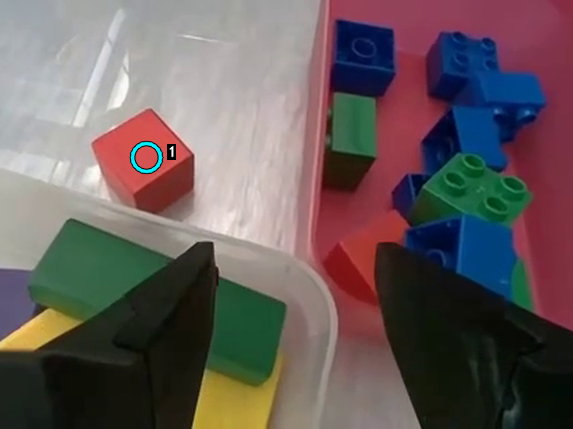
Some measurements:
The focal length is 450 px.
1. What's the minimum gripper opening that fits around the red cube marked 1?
3.6 cm.
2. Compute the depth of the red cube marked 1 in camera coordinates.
17.8 cm.
